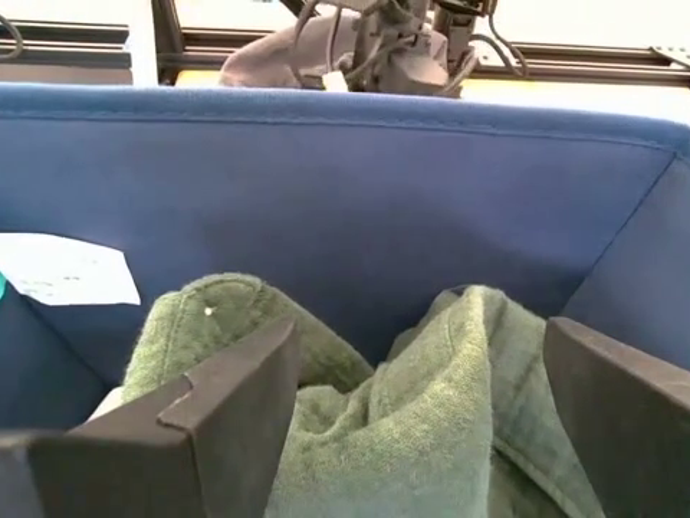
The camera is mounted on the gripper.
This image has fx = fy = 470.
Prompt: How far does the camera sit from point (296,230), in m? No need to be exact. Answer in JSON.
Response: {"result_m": 0.17}

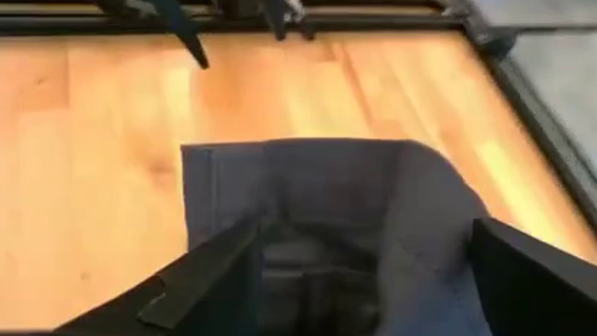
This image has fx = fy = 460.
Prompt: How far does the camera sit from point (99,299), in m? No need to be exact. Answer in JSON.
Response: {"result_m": 0.40}

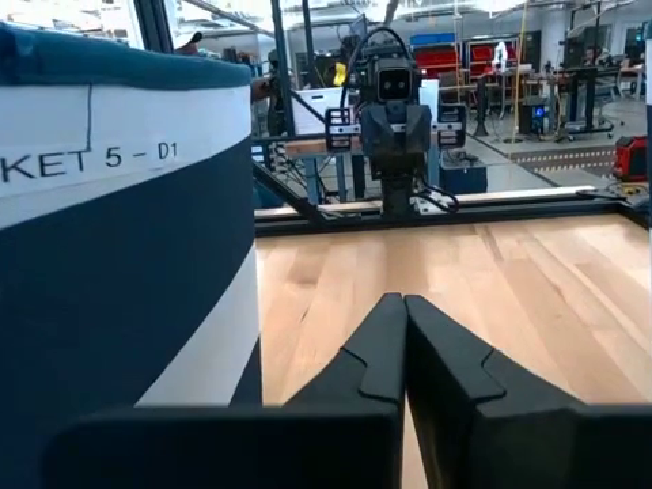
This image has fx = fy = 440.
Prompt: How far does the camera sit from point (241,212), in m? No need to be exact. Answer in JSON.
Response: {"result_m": 0.23}

